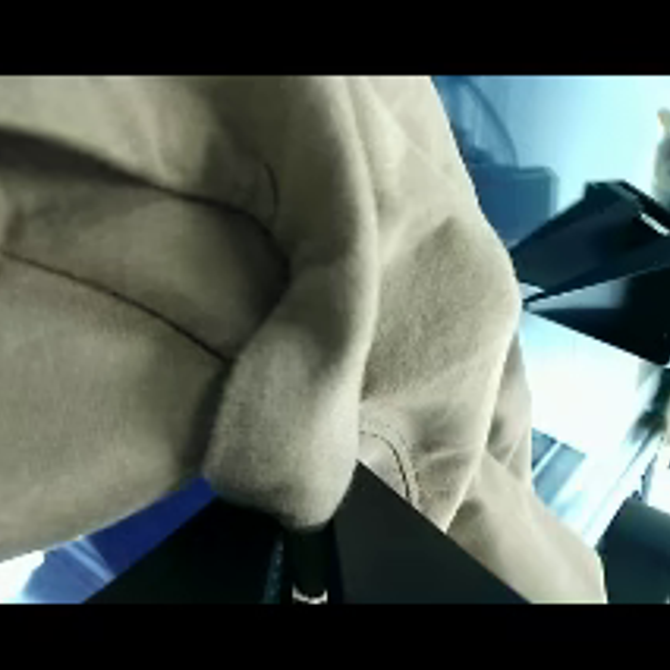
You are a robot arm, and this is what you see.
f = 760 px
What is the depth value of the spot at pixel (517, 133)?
About 35.2 centimetres.
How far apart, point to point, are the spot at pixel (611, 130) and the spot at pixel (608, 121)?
Estimated: 0.9 centimetres.
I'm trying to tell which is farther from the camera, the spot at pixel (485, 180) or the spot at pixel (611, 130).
The spot at pixel (611, 130) is the more distant one.
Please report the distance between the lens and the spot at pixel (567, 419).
Around 61.9 centimetres.
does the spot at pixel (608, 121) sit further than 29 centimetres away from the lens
yes
